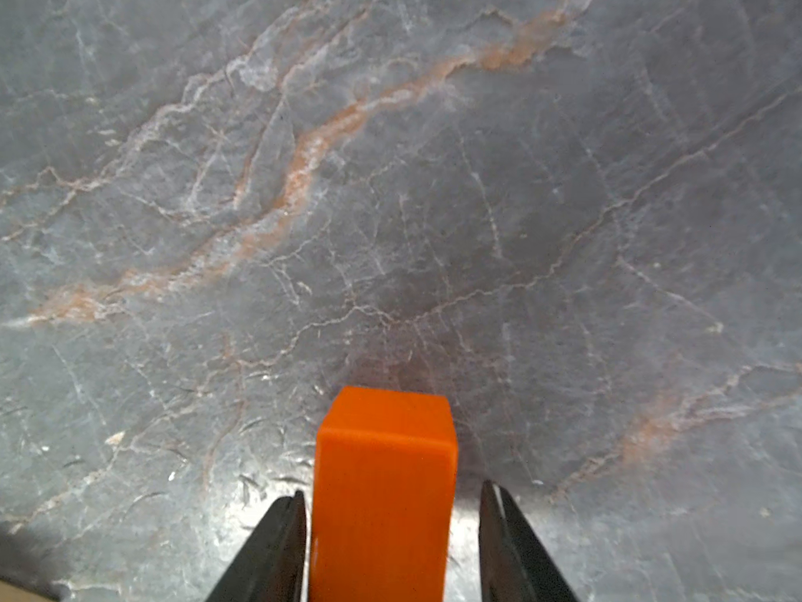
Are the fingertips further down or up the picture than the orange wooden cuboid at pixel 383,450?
Down.
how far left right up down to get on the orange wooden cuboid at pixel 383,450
Left by 0.2 inches / up by 1.0 inches.
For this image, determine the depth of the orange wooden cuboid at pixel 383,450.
3.2 inches.
